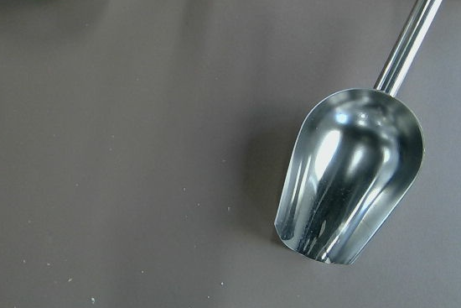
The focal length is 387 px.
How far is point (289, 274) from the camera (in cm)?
33.2
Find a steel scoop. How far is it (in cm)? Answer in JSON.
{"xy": [351, 178], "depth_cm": 32.4}
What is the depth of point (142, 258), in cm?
34.0
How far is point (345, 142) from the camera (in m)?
0.326
